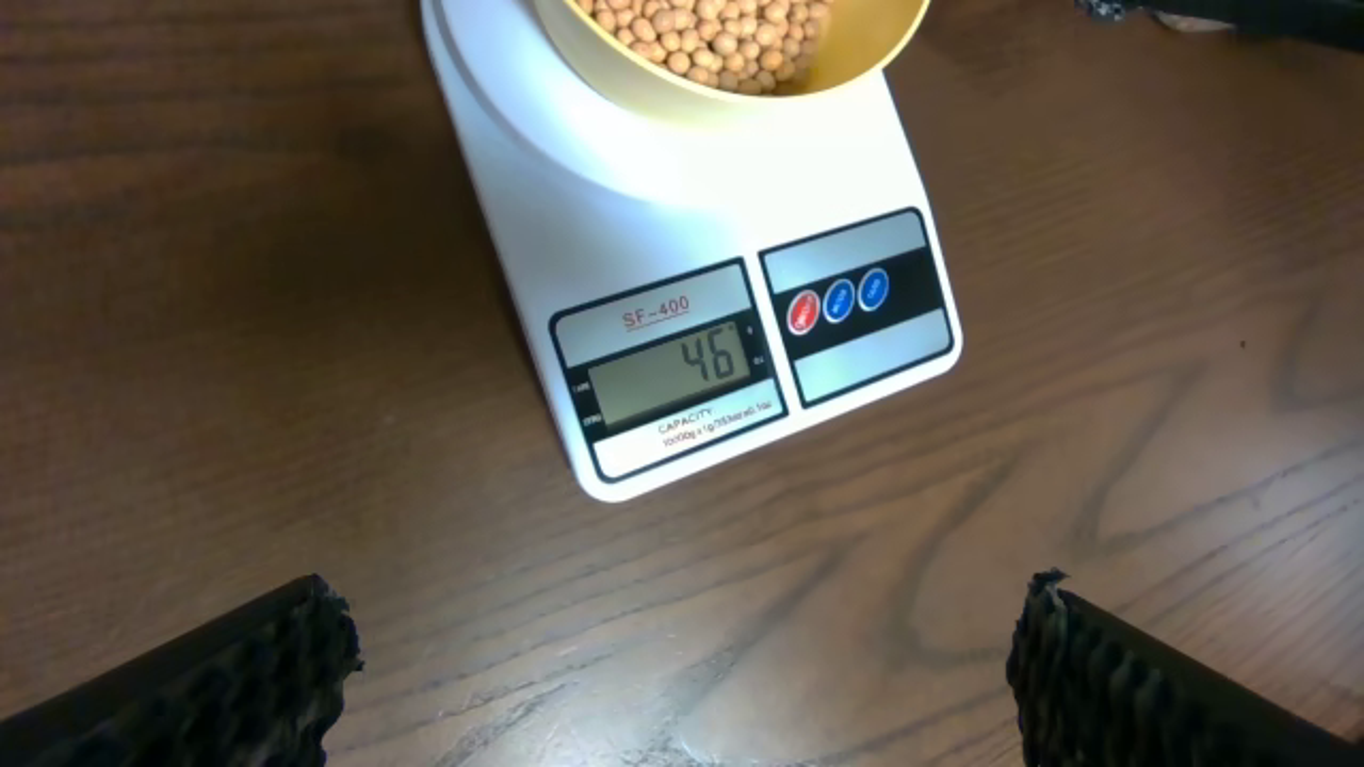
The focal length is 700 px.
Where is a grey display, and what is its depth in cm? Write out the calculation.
Position in the image: (693, 363)
Edge pixels: (598, 397), (743, 348)
Apparent size = √((743 - 598)² + (397 - 348)²) = 153 px
Actual size ≈ 5.0 cm
Depth = focal length × actual size / apparent size = 700 × 5.0 / 153 = 22.9 cm
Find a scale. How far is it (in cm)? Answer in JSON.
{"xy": [721, 254], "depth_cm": 22.5}
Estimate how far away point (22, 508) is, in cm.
18.4
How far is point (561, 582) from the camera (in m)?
0.222
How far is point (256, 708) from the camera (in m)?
0.076
